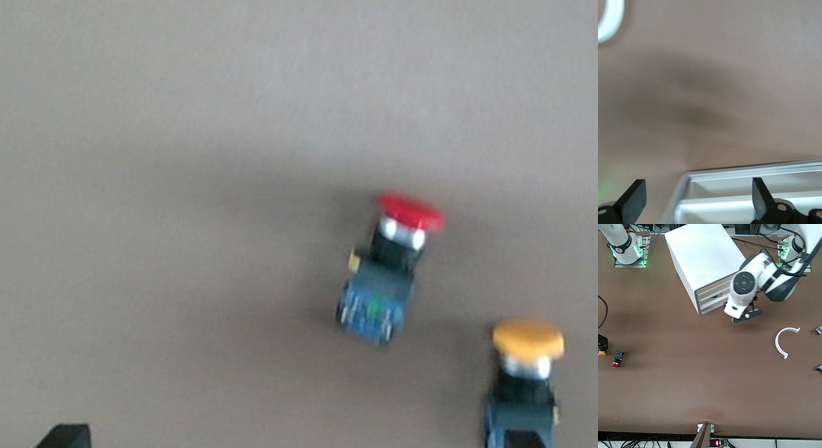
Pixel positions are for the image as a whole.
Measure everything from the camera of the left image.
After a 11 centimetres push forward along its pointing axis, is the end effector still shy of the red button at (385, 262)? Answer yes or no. yes
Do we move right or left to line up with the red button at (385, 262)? right
